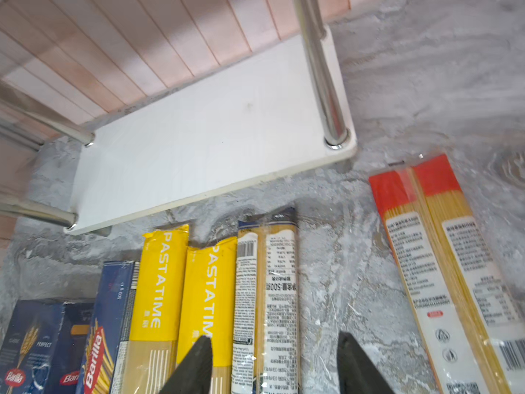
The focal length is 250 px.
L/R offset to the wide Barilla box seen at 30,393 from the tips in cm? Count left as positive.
32.3
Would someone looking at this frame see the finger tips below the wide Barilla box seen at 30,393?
no
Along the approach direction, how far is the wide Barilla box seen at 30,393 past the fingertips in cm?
13.2
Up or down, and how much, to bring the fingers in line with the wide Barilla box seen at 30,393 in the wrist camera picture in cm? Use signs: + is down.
27.2
